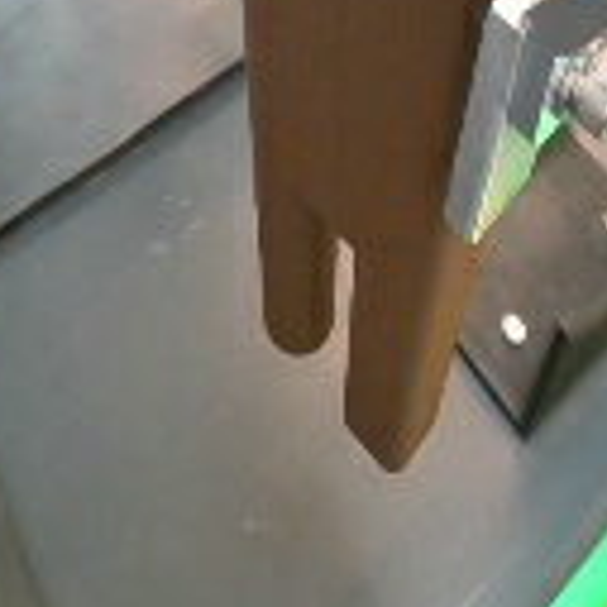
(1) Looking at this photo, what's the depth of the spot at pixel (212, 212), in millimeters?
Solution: 406 millimeters.
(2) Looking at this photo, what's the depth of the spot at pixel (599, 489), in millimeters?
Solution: I'd say 345 millimeters.
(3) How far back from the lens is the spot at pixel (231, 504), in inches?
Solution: Looks like 14 inches.
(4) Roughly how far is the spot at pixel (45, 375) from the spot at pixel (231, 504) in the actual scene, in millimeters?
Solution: Somewhere around 106 millimeters.
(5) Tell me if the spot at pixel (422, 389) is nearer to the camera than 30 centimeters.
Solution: yes
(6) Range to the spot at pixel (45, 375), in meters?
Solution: Approximately 0.37 meters.
